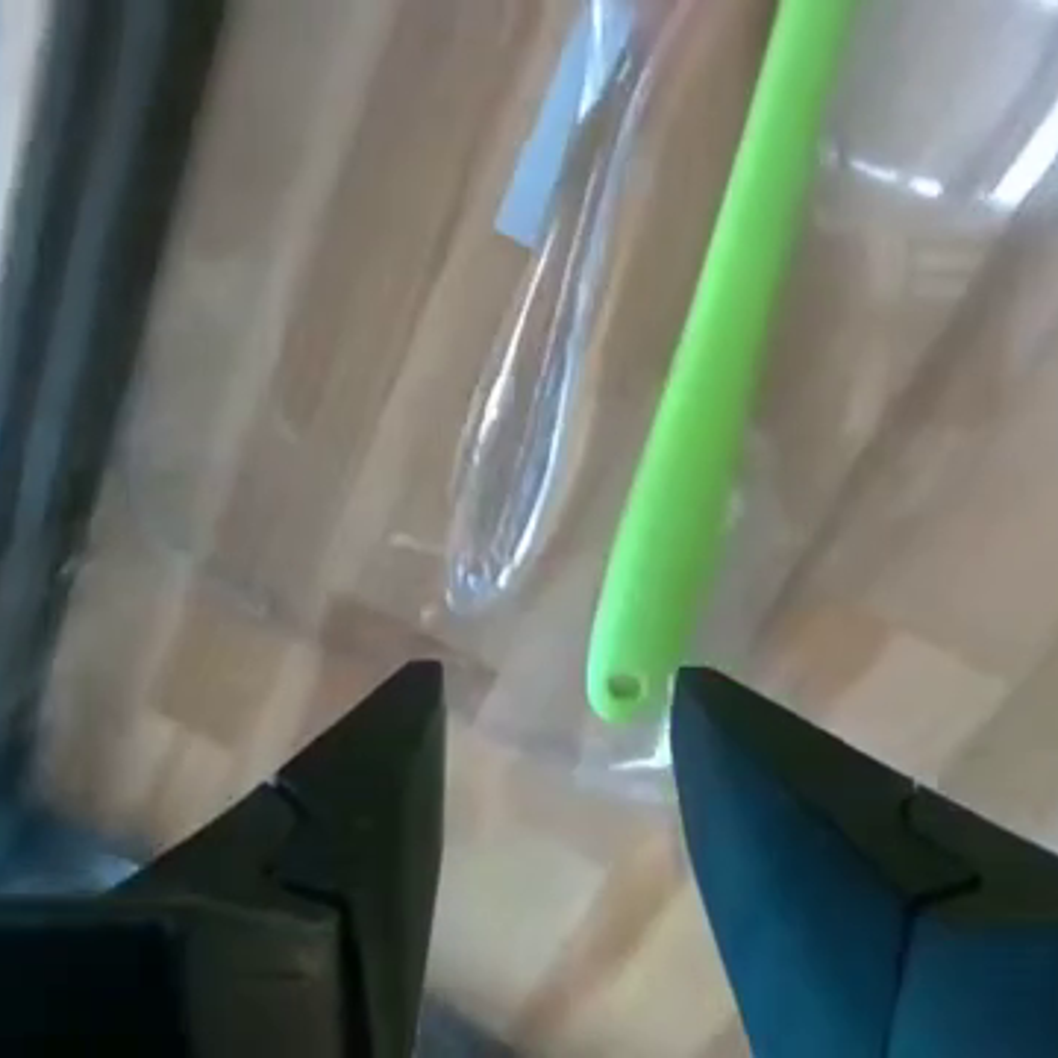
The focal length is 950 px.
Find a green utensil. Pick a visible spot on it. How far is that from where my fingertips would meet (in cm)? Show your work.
Where the fingertips would meet: pixel (563, 703), depth ~ 11.0 cm
Green utensil: pixel (706, 412), depth ~ 17.3 cm
Ahead = object depth - fingertip depth = 17.3 - 11.0 = 6.3 cm
Right of the fingertips ~ 3.2 cm
Down from the fingertips ~ -4.2 cm
Straight-line distance = sqrt(ahead**2 + right**2 + down**2) = sqrt(6.3**2 + 3.2**2 + (-4.2)**2) = 8.2 cm
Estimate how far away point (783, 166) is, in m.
0.154
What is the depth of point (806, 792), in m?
0.074
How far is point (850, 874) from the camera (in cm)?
6.6
